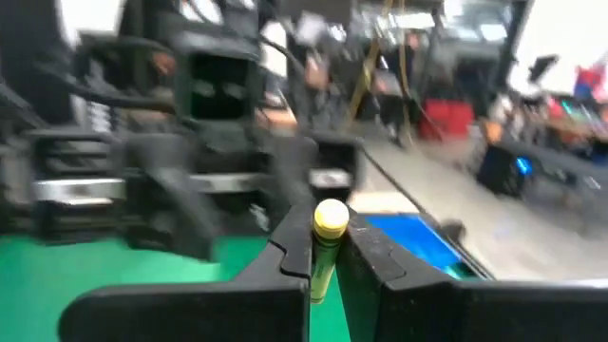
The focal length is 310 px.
Question: From where this photo was taken, how far away is the surface at x=532, y=26?
Answer: The image puts the surface at x=532, y=26 at a depth of 3984mm.

Question: Could you estimate how far the surface at x=234, y=211 is from the camera?
Answer: The distance between the lens and the surface at x=234, y=211 is 193mm.

Question: Estimate the camera's range to the surface at x=58, y=247.
Answer: Measured from the camera, the surface at x=58, y=247 is 463mm away.

Question: If I'm looking through this camera, how far away is the surface at x=598, y=232?
Answer: The distance from the camera to the surface at x=598, y=232 is 2625mm.

